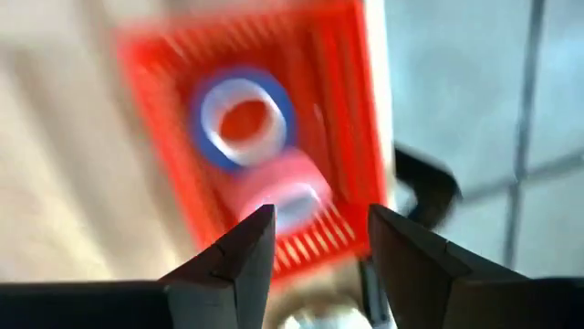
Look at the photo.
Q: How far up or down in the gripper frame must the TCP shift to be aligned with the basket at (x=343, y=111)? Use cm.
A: up by 2.5 cm
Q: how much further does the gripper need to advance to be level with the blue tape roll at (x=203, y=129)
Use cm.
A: 5.8 cm
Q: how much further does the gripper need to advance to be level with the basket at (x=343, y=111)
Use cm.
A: 7.7 cm
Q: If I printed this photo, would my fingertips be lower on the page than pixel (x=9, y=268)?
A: no
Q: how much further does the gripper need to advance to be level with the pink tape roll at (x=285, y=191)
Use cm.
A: 5.7 cm
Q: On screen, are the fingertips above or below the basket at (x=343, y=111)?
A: below
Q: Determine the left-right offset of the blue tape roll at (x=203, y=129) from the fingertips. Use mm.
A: left by 61 mm
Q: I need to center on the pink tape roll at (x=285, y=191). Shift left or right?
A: left
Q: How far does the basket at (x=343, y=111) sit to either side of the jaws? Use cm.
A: right by 1.6 cm
